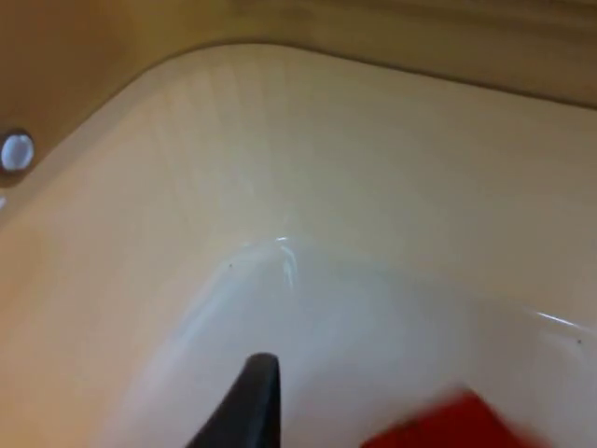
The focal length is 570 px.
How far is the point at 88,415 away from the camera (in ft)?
0.907

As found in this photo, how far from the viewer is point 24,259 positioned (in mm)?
216

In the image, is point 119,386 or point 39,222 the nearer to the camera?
point 39,222

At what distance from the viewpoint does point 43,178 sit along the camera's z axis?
21.1cm

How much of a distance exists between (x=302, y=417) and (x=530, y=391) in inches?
4.39

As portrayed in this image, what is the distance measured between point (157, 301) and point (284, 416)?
94mm

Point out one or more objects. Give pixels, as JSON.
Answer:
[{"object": "box", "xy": [308, 187]}, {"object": "block", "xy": [448, 425]}]

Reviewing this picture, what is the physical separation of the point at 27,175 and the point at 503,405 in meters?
0.231

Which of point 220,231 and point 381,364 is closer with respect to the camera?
point 381,364

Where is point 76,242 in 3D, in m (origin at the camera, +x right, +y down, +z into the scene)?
(-0.093, 0.001, 0.240)

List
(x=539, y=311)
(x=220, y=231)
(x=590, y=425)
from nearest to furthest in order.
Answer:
(x=590, y=425) → (x=539, y=311) → (x=220, y=231)

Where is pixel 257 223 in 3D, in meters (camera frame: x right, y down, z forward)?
(-0.025, -0.010, 0.353)

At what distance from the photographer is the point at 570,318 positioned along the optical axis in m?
0.304

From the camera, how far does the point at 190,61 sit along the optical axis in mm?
259

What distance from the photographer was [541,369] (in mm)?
287

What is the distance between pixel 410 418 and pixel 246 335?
0.313 feet

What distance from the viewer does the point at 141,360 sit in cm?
29.7

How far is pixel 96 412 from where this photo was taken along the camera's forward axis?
27.9 centimetres
